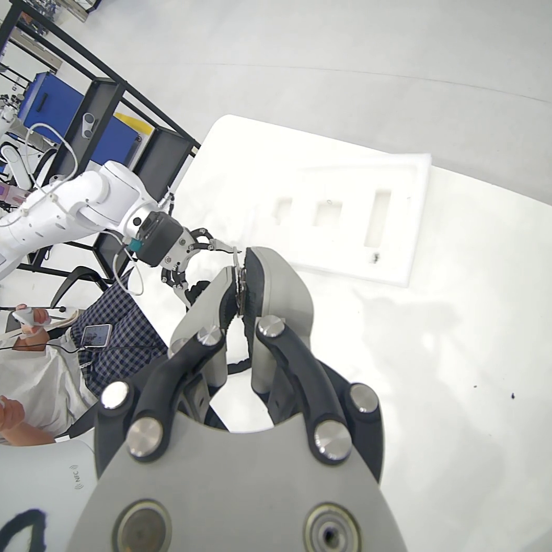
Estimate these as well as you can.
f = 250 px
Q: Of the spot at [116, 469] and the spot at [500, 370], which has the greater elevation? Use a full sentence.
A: The one that's higher is the spot at [116, 469].
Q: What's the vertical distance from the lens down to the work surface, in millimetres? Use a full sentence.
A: The camera is 452 mm above the work surface.
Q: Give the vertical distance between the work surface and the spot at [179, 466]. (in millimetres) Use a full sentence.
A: Relative to the work surface, the height of the spot at [179, 466] is 406 mm.
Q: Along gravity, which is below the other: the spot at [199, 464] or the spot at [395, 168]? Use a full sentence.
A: Of the spot at [199, 464] and the spot at [395, 168], the spot at [395, 168] is lower.
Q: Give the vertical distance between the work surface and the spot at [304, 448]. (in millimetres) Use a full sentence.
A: The spot at [304, 448] is 389 mm above the work surface.
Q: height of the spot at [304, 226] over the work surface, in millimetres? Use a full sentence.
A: The spot at [304, 226] is 24 mm above the work surface.
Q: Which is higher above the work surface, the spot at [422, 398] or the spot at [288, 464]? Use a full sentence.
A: The one that's higher is the spot at [288, 464].
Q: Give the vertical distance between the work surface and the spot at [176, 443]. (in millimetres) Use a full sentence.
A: The spot at [176, 443] is 404 mm above the work surface.
